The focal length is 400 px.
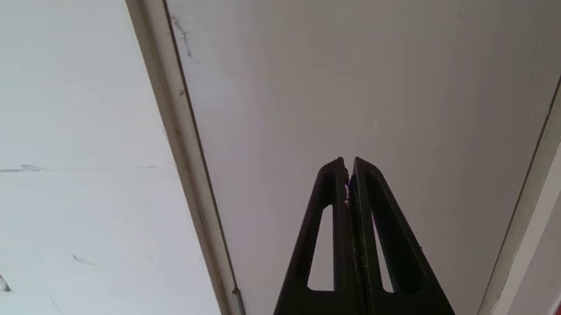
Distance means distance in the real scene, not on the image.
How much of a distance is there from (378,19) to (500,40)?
15.8 cm

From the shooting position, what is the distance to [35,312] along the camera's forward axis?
0.857 metres

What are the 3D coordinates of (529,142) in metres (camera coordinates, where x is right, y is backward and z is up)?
(0.369, -0.567, 0.023)

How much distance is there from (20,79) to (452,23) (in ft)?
1.817

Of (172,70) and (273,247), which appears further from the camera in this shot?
(273,247)

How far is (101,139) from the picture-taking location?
1.945 feet

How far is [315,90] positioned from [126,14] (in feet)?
0.808

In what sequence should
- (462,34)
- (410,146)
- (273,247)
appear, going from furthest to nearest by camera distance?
(273,247), (410,146), (462,34)

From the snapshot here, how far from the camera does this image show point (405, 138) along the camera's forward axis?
0.584 m

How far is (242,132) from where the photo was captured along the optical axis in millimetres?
605

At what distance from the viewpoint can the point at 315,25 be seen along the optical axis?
0.511 metres

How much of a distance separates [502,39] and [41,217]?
2.452 feet

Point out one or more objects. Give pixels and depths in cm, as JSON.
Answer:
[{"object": "white door", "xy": [374, 85], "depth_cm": 54.5}]

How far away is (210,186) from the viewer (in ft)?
2.191

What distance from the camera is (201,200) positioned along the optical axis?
683mm

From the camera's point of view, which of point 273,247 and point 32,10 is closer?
point 32,10

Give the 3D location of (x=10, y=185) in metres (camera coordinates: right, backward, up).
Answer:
(-0.419, -0.659, -0.045)

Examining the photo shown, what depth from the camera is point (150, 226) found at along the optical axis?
683mm
